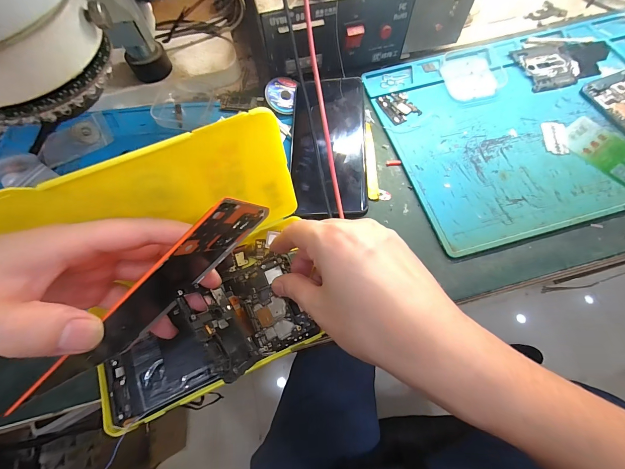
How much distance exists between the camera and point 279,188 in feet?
0.777

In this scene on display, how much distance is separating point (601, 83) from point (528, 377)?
1.252 feet

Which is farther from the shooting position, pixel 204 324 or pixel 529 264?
pixel 529 264

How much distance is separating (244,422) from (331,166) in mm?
982

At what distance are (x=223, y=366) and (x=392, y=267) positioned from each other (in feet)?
0.392

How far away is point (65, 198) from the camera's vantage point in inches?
6.69

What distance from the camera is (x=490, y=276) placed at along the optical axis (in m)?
0.250

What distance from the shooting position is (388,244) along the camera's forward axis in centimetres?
16.6

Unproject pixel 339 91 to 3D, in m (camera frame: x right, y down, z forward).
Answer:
(0.030, -0.157, 0.311)

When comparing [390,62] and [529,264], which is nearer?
[529,264]

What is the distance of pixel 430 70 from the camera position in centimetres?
34.8

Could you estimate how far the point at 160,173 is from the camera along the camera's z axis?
185 millimetres

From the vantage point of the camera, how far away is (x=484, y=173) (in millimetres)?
289

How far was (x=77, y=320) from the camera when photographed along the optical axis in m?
0.128

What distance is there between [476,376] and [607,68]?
43.5 centimetres

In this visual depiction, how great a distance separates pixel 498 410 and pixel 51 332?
199 mm

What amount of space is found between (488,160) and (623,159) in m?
0.133

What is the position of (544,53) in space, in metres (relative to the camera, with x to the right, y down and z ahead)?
(0.285, -0.223, 0.349)

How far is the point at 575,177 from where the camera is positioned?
0.928ft

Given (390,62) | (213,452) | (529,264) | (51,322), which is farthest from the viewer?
(213,452)

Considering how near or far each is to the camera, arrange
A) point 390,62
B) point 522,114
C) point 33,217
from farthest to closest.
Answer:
point 390,62 > point 522,114 > point 33,217

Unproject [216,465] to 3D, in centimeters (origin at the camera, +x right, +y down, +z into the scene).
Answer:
(-29.5, 70.7, 86.6)

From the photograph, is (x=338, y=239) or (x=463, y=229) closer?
(x=338, y=239)
